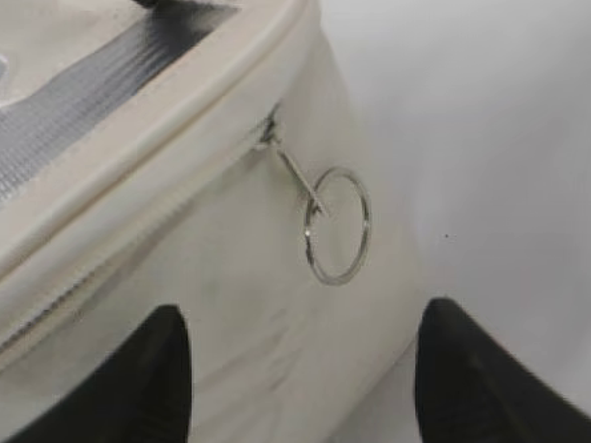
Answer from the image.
distance camera point 108,194
In centimetres, please.

11.6 cm

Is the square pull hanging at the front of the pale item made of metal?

The pull appears to be metal, but its hanging end is a round ring rather than a square.

Say whether point 143,313 is located less than 20 cm from the camera that shot this.

yes

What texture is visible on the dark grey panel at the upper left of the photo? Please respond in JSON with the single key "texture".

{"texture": "mesh"}

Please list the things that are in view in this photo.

The photo shows an open cream-coloured bag with a zipper and a metal ring pull, a dark grey panel inside it, part of a black object at the top, two dark gripper fingers and a pale surface.

camera distance: the zipper located at 115,265 less than point 437,252?

yes

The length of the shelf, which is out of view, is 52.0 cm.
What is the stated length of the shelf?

52.0 cm

